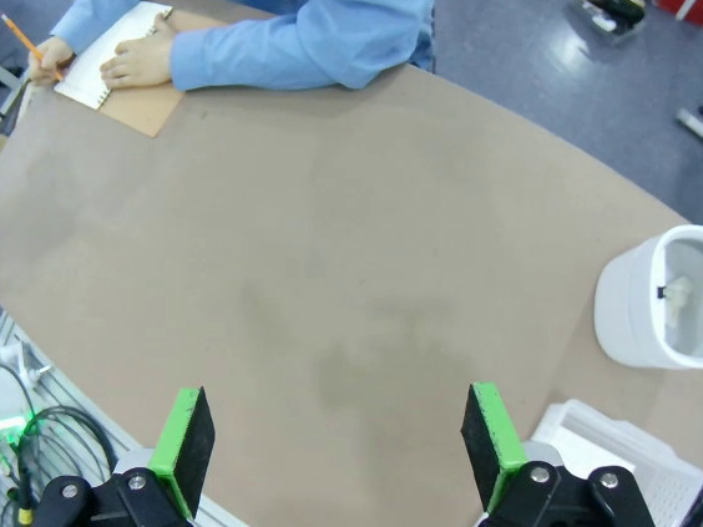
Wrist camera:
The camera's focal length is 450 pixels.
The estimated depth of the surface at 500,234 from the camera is 501 millimeters.
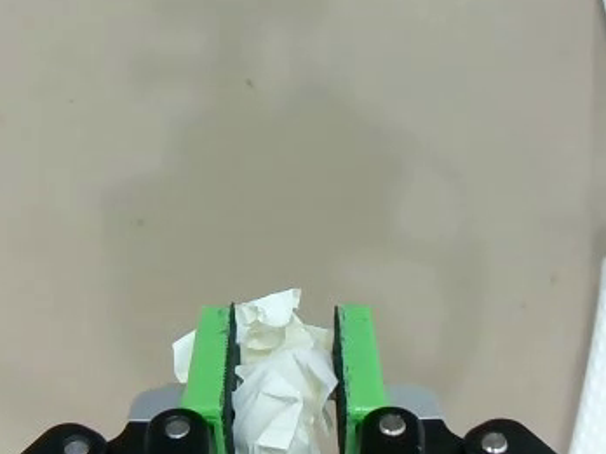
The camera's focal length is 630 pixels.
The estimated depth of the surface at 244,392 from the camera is 133 millimeters.
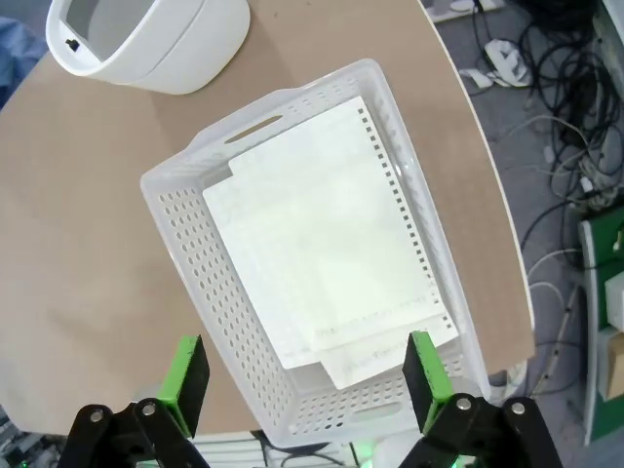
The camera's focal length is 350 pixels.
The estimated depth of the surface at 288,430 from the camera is 325 millimeters.
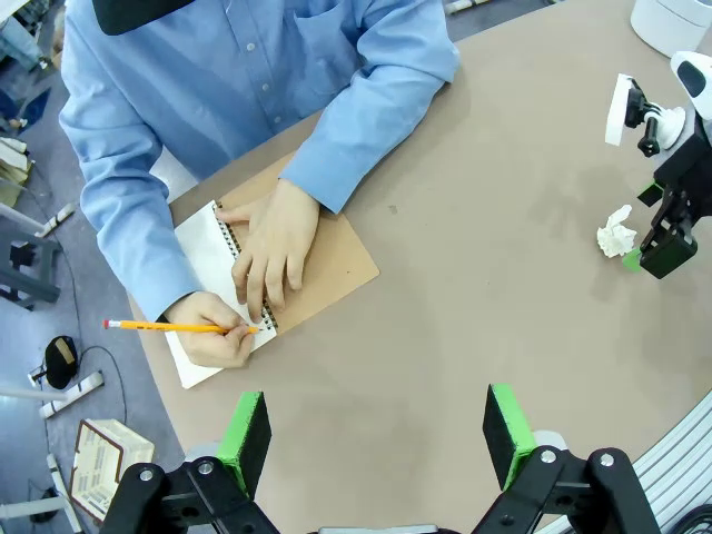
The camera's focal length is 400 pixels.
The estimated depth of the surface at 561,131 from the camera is 463 millimeters.
